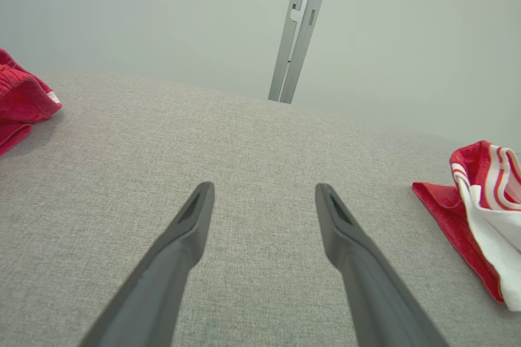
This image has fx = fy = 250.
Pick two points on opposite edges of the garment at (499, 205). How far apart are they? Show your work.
True span ≈ 13.5 cm
Edge pixels: (499, 147), (499, 300)
Span in the image = 300 - 147 = 153 px
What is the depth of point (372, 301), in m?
0.061
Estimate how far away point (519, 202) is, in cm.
21.2
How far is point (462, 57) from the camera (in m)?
0.709
